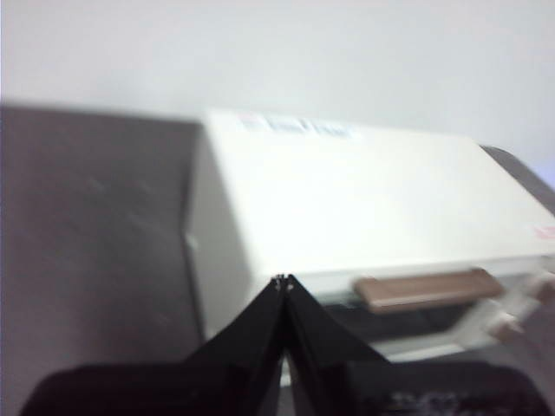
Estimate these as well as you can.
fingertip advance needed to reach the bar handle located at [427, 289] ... 0.162 meters.
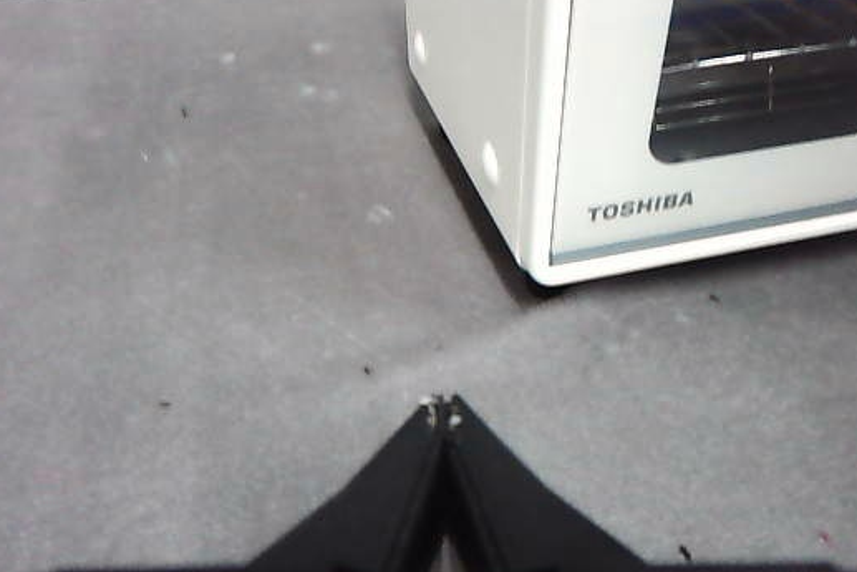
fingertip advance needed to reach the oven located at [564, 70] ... 0.125 meters.
